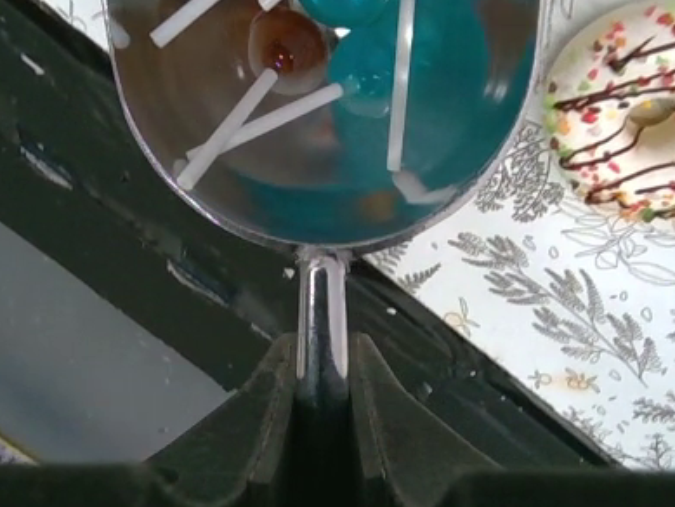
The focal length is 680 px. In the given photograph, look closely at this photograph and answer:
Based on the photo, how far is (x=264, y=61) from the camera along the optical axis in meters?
0.120

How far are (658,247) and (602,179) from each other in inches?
2.42

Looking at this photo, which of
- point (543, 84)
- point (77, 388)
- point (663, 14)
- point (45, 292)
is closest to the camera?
point (663, 14)

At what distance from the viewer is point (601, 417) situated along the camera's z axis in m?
0.321

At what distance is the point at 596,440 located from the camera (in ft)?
1.082

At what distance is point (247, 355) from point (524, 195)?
0.574ft

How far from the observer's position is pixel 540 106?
245mm

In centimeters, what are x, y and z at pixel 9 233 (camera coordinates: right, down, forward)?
(-18.0, -1.1, 37.1)

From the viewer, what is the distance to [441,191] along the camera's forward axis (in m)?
0.126

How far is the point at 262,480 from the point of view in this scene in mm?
73

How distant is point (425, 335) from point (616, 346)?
8.5 cm

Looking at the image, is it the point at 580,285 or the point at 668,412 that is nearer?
the point at 580,285

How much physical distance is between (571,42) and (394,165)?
0.118 m

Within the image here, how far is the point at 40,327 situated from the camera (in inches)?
16.13

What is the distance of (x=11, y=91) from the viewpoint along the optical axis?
1.035ft

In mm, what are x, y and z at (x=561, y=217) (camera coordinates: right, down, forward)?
(88, -14, 269)

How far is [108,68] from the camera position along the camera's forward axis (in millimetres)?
294

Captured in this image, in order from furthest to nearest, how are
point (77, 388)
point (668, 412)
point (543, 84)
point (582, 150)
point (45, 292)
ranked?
point (77, 388) → point (45, 292) → point (668, 412) → point (543, 84) → point (582, 150)

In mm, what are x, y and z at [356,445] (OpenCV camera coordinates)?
(3, 26, 91)

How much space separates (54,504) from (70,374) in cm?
43.1

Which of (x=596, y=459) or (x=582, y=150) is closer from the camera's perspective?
(x=582, y=150)

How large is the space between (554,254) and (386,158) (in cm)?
17.4

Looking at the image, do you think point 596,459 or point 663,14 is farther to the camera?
point 596,459
